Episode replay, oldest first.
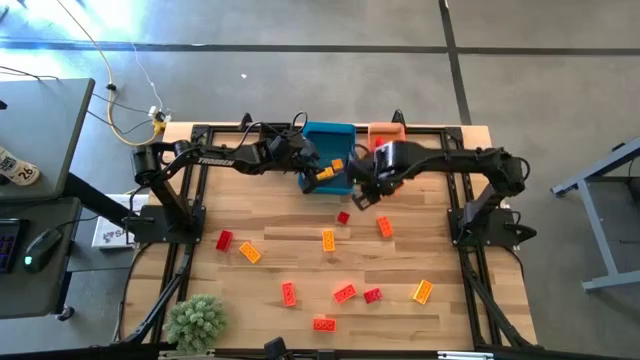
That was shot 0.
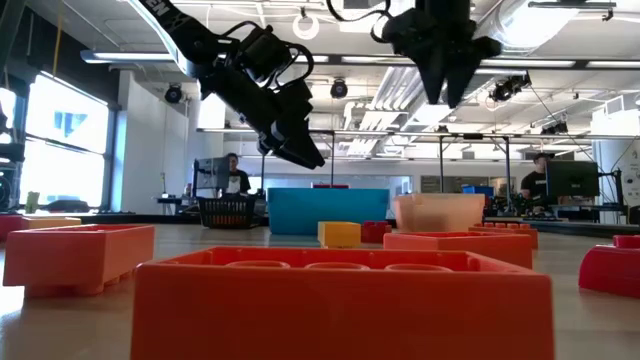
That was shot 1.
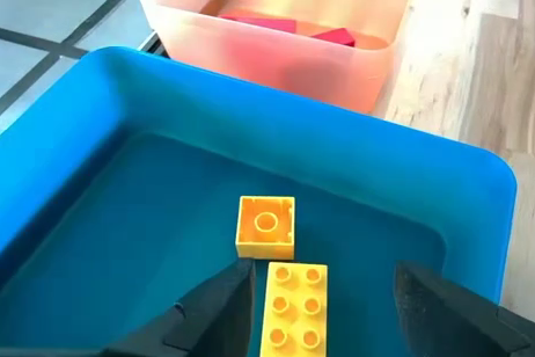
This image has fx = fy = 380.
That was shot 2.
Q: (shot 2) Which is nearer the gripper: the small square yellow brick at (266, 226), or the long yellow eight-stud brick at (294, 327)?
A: The long yellow eight-stud brick.
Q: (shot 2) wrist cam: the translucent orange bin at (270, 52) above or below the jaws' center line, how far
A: Estimate: 7.0 centimeters up.
